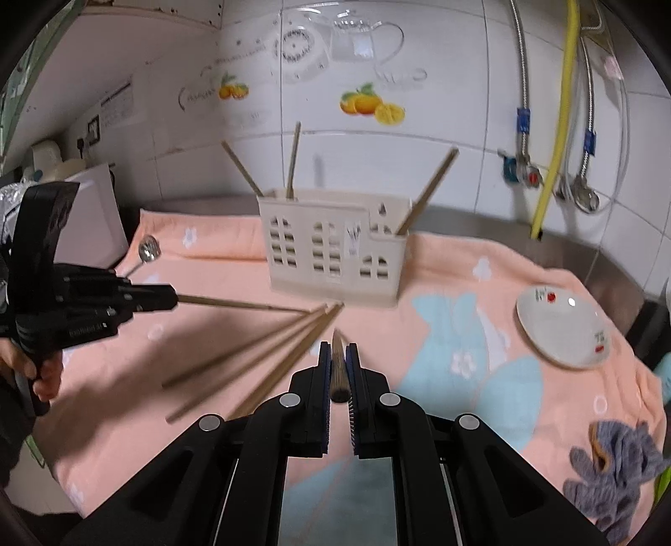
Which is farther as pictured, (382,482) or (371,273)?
(371,273)

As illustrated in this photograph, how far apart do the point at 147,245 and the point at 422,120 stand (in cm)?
59.8

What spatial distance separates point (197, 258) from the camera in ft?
1.543

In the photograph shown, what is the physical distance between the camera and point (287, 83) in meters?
0.318

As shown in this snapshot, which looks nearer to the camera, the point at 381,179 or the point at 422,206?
the point at 422,206

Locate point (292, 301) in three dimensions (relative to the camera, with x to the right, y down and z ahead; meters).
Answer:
(-0.059, 0.022, 0.364)

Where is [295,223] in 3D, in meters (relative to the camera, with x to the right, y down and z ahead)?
(-0.048, -0.076, 0.310)

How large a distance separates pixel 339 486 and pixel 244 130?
1.683 feet

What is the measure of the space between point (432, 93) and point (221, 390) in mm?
479

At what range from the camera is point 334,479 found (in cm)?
16.9

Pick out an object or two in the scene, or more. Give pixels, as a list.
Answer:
- grey-blue knitted cloth (617, 466)

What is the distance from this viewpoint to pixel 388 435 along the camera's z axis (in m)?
0.064

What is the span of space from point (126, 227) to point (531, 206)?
91.0 centimetres

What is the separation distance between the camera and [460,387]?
24.0cm

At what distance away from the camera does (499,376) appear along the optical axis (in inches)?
9.66

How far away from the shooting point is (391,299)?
347 mm

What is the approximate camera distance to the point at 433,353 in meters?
0.284

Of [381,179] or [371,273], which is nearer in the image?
[371,273]
